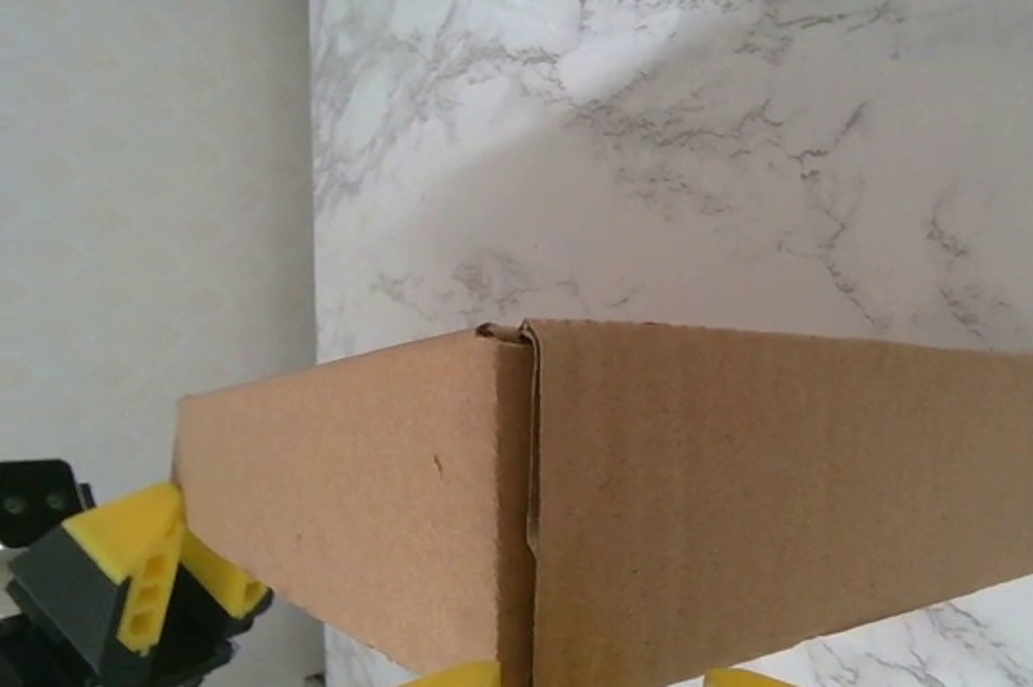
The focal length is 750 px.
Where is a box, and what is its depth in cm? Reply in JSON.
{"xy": [614, 510], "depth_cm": 9.3}
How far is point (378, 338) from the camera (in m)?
0.554
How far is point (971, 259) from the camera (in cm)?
20.3
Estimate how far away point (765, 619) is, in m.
0.112
